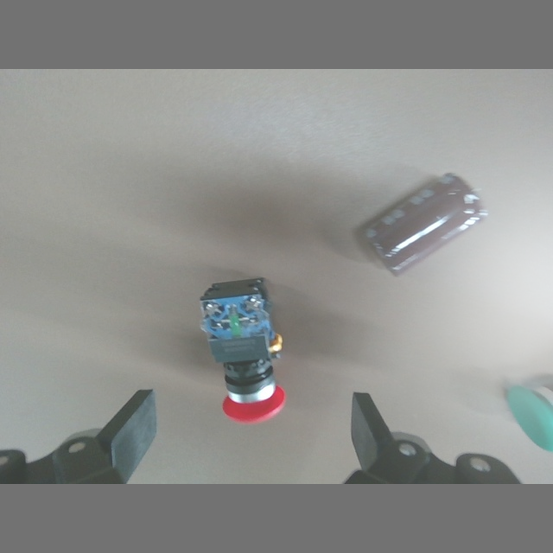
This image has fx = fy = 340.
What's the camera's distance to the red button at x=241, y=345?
18.4 centimetres.
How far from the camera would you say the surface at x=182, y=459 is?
24.6 centimetres.
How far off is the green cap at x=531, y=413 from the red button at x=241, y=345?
17.7 centimetres.
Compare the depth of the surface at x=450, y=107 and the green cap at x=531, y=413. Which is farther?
The green cap at x=531, y=413.
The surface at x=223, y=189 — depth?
18.3 centimetres.
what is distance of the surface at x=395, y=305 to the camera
20.0 centimetres.
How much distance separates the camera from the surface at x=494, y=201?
17.8 centimetres.
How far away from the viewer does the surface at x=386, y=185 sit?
17.8 centimetres.
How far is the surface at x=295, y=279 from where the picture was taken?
19.8 centimetres.
